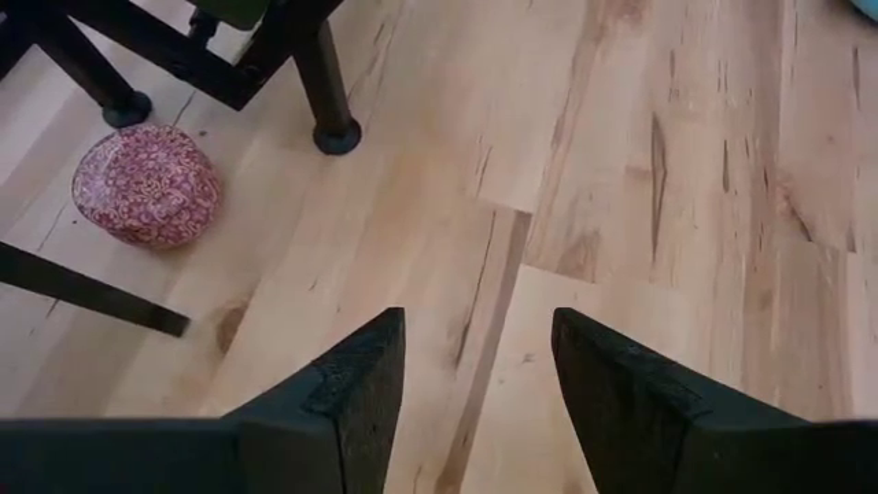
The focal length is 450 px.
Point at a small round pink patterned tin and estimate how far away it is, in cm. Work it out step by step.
Position in the image: (144, 177)
Endpoints: (115, 237), (184, 133)
Apparent size = √((184 − 115)² + (237 − 133)²) = 125 px
True size ≈ 6.1 cm
Distance from the camera = focal length × true size ÷ apparent size = 450 × 6.1 ÷ 125 = 22.0 cm
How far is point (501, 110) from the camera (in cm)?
28.0
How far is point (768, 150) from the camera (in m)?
0.269
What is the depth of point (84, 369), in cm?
22.2
